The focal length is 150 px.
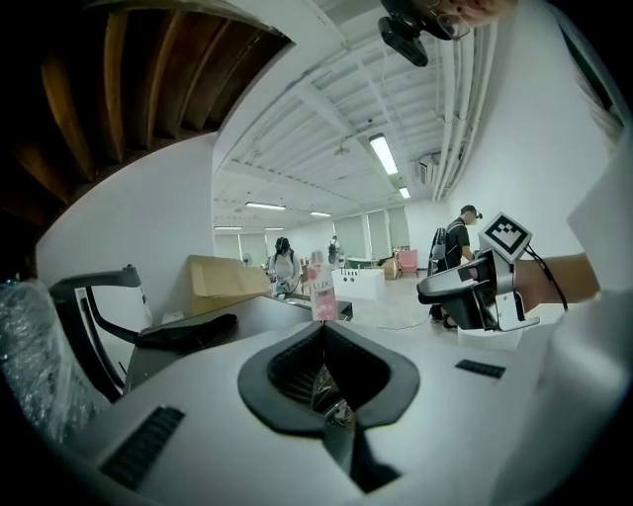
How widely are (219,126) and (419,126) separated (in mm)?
2499

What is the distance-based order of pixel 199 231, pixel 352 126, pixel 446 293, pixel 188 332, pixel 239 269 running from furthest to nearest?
pixel 352 126
pixel 199 231
pixel 239 269
pixel 188 332
pixel 446 293

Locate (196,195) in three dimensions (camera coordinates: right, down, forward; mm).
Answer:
(-1172, -540, 1158)

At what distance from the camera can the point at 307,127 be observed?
60.90 inches

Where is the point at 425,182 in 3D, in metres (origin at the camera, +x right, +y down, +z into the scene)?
(2.556, -1.638, 2.921)

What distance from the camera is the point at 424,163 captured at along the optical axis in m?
2.15

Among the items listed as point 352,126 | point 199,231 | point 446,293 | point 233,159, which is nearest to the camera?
point 446,293

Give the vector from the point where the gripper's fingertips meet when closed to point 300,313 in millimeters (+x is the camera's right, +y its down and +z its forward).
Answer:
(-70, 164, 383)

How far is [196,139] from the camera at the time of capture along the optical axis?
41.33 inches

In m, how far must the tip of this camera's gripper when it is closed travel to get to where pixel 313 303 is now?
0.30

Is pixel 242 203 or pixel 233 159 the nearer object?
pixel 233 159

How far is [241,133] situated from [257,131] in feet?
1.20

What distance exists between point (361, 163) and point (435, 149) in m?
1.39

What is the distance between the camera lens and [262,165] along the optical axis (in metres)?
2.27

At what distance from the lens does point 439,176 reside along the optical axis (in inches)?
93.01

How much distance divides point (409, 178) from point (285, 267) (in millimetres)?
3571

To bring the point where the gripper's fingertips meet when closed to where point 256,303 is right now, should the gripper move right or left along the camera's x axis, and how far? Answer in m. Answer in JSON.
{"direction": "left", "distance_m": 0.283}

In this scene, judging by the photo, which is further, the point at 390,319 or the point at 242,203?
the point at 242,203

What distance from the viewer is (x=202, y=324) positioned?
0.33 meters

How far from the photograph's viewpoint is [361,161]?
8.079 ft

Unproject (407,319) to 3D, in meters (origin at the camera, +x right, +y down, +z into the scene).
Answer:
(1.401, 1.074, 2.010)

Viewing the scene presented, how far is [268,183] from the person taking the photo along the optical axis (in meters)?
2.61

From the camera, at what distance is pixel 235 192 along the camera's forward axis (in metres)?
3.02

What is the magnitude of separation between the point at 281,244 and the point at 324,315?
155.8cm

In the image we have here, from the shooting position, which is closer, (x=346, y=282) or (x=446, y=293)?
(x=446, y=293)

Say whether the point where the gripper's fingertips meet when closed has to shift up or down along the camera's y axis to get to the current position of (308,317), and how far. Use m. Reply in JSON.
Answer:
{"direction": "down", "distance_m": 0.162}

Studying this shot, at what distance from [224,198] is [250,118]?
9.017 ft
